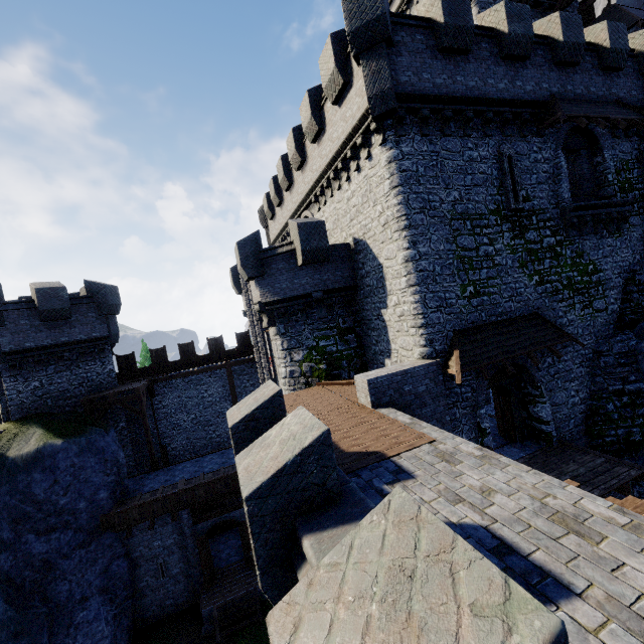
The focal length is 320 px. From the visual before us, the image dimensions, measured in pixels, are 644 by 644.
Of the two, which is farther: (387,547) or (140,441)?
(140,441)

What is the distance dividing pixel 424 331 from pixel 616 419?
1005 cm

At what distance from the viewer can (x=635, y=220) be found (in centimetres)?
1579

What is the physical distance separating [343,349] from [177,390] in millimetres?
13409

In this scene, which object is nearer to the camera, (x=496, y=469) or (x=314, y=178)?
(x=496, y=469)

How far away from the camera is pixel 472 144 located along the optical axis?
12.5m

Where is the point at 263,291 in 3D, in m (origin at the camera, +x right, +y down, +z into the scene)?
(-2.96, -1.54, 16.19)

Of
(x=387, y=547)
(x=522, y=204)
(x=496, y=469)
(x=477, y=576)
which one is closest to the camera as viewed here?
(x=477, y=576)

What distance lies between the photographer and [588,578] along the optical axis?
370 cm

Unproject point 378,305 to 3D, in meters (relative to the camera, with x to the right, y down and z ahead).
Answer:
(2.50, -0.73, 14.14)

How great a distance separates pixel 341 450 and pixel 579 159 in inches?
692

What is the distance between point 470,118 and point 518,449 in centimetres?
1338

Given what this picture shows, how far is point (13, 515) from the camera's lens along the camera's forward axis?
14.0 m

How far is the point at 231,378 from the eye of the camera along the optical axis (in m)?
23.6

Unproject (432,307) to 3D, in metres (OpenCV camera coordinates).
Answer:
(4.02, -0.53, 11.75)

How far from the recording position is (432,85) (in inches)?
452

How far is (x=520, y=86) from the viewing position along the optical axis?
12.9m

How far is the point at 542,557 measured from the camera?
13.3ft

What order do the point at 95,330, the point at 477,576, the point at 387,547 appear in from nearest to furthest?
the point at 477,576, the point at 387,547, the point at 95,330

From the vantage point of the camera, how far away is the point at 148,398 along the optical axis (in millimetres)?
21891

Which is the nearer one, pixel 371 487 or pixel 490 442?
pixel 371 487

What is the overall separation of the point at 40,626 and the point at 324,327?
1645cm

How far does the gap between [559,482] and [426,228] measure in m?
8.79
